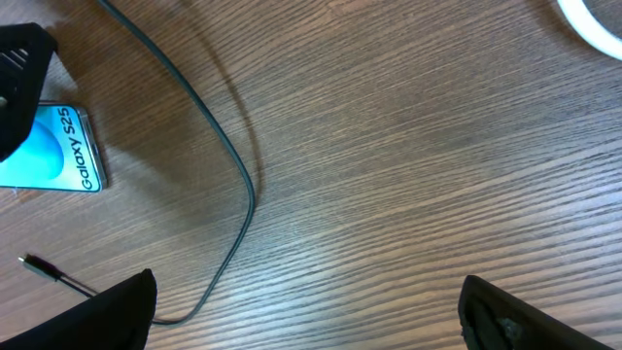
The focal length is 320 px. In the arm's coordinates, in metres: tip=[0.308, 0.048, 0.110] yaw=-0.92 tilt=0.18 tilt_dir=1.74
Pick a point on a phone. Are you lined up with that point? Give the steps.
Phone: at (53, 146)
Going straight down, the gripper lands at: (338, 165)
Gap right in the image ≈ -0.211 m
Gap up in the image ≈ 0.005 m
Image right, in the arm's axes = (cos(yaw), sin(yaw)) = (cos(-0.92), sin(-0.92)) = (0.606, -0.796)
Image up, in the arm's axes = (-sin(yaw), cos(yaw)) = (0.796, 0.606)
Move = gap right · image right + gap up · image up = -0.211 · (0.606, -0.796) + 0.005 · (0.796, 0.606) = (-0.124, 0.171) m
Target = tip + move = (0.308, 0.048) + (-0.124, 0.171) = (0.184, 0.219) m
Distance to move = √((-0.124)² + 0.171²) = 0.211 m
Lined up (within 0.02 m)? 0.211 ≥ 0.02, so no
